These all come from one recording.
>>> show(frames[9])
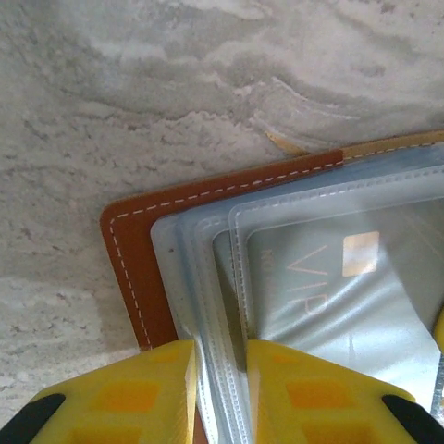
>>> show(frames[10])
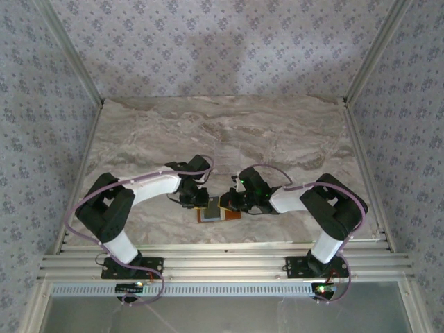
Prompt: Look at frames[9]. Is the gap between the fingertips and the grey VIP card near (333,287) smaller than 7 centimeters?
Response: yes

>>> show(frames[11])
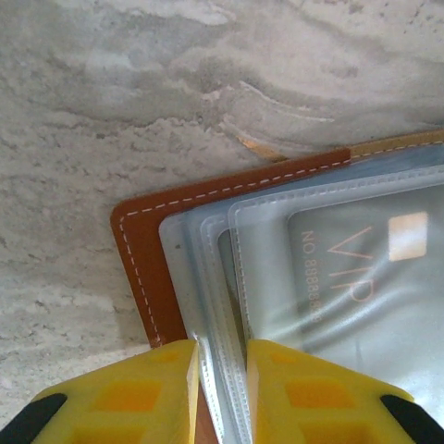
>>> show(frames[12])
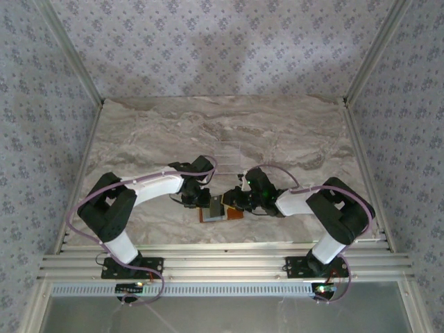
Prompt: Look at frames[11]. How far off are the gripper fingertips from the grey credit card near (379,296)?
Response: Approximately 4.2 centimeters.

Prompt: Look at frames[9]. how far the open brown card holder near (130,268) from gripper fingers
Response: roughly 3.4 centimeters

